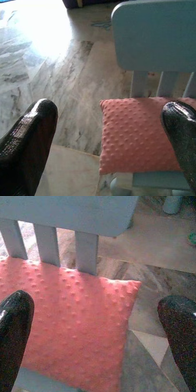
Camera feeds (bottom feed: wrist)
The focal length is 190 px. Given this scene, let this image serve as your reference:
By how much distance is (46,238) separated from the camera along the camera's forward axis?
1.316 ft

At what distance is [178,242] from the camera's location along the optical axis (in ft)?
3.053

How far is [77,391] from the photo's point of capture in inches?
15.39

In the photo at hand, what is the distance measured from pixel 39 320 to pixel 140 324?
1.652 feet

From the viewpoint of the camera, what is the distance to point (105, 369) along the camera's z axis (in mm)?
347

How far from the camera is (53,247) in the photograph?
0.418m

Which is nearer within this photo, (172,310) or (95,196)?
(172,310)

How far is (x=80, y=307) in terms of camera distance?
0.373 m

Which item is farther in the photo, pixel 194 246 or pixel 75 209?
pixel 194 246

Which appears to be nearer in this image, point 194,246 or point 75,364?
point 75,364

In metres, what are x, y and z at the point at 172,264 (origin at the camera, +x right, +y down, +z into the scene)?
(0.325, -0.129, 0.883)

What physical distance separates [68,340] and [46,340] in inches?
1.56

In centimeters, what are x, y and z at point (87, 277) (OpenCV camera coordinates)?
(-2.3, -3.5, 41.6)

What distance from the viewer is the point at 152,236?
950 millimetres

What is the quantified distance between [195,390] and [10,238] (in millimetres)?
458

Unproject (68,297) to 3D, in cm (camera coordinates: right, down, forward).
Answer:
(-5.8, 0.9, 38.1)

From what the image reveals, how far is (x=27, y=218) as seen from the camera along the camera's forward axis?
36.5 centimetres

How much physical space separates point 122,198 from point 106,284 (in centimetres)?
17.1

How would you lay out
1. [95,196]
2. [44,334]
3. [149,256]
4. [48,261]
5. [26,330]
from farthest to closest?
[149,256], [48,261], [44,334], [95,196], [26,330]

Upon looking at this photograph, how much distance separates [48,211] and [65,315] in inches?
7.73

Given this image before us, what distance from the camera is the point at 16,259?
449 mm

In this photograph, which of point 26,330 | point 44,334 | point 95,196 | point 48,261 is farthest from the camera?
point 48,261

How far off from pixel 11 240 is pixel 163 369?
2.096 ft
